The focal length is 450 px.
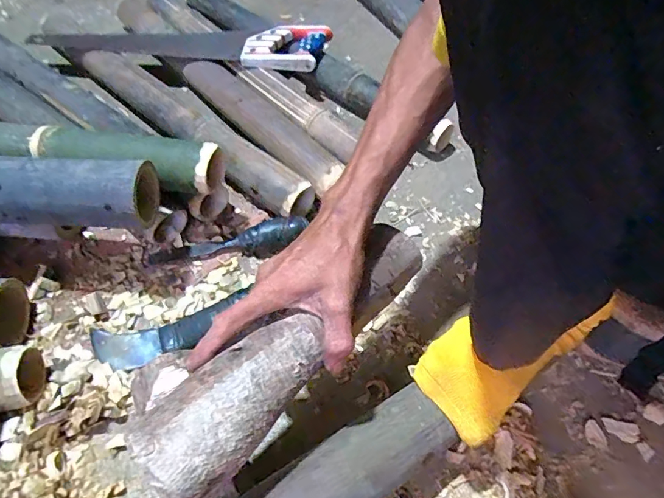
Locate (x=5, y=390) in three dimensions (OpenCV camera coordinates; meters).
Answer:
(-0.287, 0.124, 0.386)

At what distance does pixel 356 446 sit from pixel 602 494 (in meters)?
0.26

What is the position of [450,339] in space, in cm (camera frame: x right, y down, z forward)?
(11.3, 8.6, 43.9)

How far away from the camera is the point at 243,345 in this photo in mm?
319

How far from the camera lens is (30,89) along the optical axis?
65.5 cm

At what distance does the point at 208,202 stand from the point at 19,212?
204mm

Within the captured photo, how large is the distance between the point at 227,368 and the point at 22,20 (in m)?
1.02

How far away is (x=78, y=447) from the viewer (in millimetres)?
417

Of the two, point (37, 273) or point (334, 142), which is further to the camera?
point (334, 142)

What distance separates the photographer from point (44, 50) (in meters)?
0.74

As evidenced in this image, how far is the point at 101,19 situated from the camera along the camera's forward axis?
0.91 meters

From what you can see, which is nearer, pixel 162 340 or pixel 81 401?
pixel 81 401

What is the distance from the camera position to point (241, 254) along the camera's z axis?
1.818 ft

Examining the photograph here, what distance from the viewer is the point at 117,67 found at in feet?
2.27

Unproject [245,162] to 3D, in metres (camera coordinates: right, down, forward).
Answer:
(-0.115, -0.115, 0.580)

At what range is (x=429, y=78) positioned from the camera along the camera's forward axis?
342 millimetres

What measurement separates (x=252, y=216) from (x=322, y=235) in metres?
0.28

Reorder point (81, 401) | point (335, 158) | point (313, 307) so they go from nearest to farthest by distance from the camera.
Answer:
point (313, 307), point (81, 401), point (335, 158)

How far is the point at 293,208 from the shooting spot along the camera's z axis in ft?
1.89

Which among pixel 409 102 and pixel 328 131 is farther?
pixel 328 131

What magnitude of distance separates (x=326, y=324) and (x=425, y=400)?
0.435ft

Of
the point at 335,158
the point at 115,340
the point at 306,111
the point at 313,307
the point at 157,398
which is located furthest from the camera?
the point at 306,111

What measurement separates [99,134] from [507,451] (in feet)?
1.82
